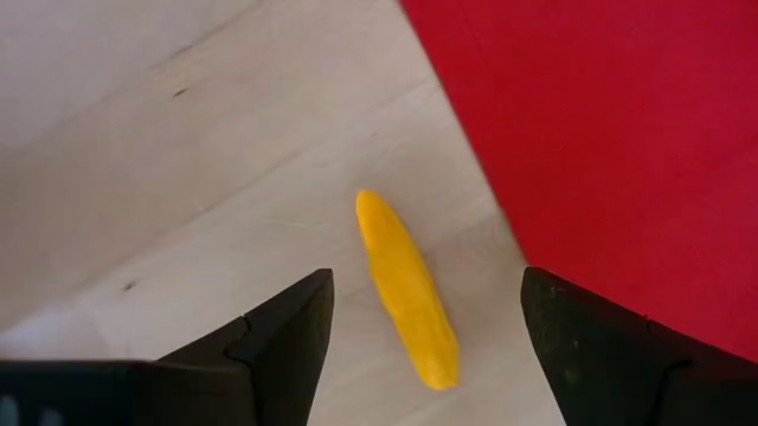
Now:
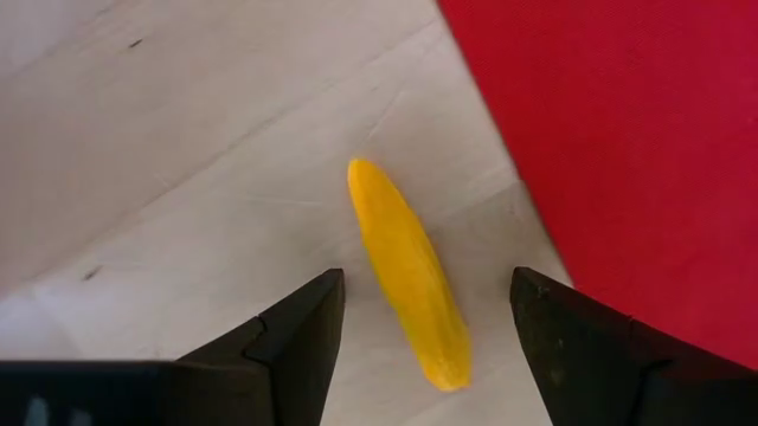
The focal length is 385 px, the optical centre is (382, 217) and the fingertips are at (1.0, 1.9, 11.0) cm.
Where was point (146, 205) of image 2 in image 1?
[182, 225]
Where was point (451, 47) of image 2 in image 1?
[443, 101]
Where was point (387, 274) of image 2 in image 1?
[386, 289]
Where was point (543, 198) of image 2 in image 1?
[518, 226]
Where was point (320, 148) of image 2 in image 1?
[331, 181]
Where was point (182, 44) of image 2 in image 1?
[220, 93]
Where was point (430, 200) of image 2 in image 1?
[425, 226]
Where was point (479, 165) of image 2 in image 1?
[465, 197]
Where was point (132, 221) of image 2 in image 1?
[166, 241]
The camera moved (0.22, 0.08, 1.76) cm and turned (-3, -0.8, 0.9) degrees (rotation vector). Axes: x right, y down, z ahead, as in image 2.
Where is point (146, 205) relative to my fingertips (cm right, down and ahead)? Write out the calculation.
Match in image 1: (182, 225)
Lens distortion: small
Without the rotation = (182, 225) rotated by (3, 0.8, -0.9) degrees = (189, 208)
Disparity in x = 189 - 146 = 43 px
Pixels from centre = 189 - 382 = -193 px
Depth = (focal length · move right - pixels from centre · move ahead) / disparity = (385 · 0.22 - (-193) · 1.76) / 43 = (84.7 - (-339.68)) / 43 = 424.38 / 43 = 9.9 cm
Right of the camera = (x - centre x) · depth / focal length = (146 - 382) · 9.9 / 385 = -6.1 cm
Down from the camera = (y - centre y) · depth / focal length = (205 - 217) · 9.9 / 385 = -0.3 cm
Offset = (right, down, depth) - fingertips = (-6.1, -0.3, 9.9) - (1.0, 1.9, 11.0) = (-7.1, -2.2, -1.1) cm
If I closed now, would that point be between the fingertips? no
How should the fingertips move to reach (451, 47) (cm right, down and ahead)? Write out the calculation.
Match in image 1: (443, 101)
Lens distortion: small
Without the rotation = (443, 101) rotated by (3, 0.8, -0.9) degrees = (448, 77)
Disparity in y = 77 - 47 = 30 px
Pixels from centre = 77 - 217 = -140 px
Depth = (focal length · move down - pixels from centre · move ahead) / disparity = (385 · 0.08 - (-140) · 1.76) / 30 = (30.8 - (-246.4)) / 30 = 277.2 / 30 = 9.2 cm
Right of the camera = (x - centre x) · depth / focal length = (451 - 382) · 9.2 / 385 = 1.6 cm
Down from the camera = (y - centre y) · depth / focal length = (47 - 217) · 9.2 / 385 = -4.1 cm
Offset = (right, down, depth) - fingertips = (1.6, -4.1, 9.2) - (1.0, 1.9, 11.0) = (0.6, -6.0, -1.8) cm
If I closed now, would that point be between the fingertips? no
